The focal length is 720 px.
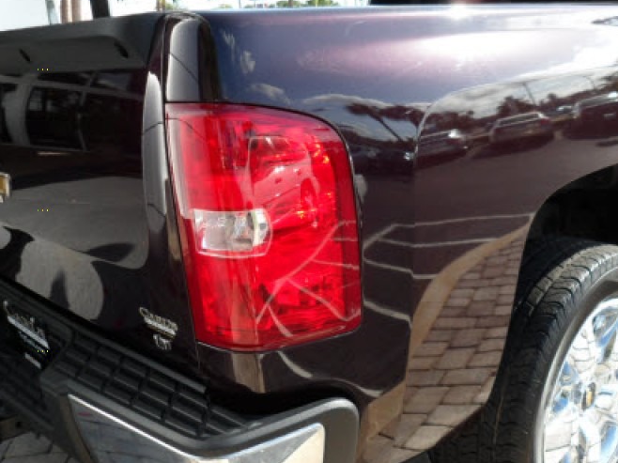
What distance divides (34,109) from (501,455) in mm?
1472

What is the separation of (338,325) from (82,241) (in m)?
0.69

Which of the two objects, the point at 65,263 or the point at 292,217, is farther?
the point at 65,263

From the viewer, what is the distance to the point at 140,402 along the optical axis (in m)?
1.53

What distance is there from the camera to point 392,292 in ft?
4.97

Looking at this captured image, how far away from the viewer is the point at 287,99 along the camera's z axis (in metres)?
1.37

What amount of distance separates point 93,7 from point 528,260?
13009 mm

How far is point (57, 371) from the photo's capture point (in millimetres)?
1652

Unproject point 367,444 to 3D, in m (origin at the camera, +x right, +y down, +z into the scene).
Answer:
(0.13, 0.47, 1.59)

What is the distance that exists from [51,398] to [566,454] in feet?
4.85

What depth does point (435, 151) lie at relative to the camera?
4.98 ft

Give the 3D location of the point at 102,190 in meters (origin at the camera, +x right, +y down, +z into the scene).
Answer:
(-0.46, -0.09, 1.62)

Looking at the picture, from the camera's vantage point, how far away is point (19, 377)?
6.90 ft

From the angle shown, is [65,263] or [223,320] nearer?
[223,320]

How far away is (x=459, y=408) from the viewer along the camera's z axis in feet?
5.74

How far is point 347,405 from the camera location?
1.49 metres

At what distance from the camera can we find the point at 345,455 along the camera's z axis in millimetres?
1523

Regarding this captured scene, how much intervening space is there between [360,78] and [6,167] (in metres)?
1.05

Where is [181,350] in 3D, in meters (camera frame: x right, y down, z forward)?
(-0.27, 0.25, 1.54)

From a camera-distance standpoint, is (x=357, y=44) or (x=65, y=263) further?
(x=65, y=263)

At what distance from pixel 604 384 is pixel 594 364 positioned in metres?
0.13
